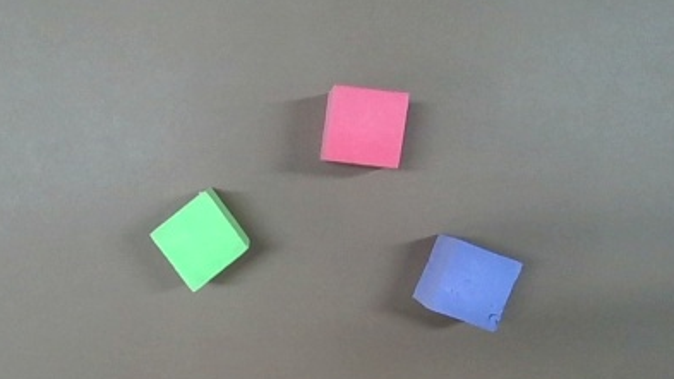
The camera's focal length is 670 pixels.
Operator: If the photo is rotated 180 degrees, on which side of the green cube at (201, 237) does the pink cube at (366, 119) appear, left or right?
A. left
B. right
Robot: A. left
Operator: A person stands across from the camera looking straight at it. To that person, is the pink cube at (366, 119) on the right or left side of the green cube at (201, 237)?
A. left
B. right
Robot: A. left
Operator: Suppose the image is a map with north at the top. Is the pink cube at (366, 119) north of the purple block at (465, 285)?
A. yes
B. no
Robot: A. yes
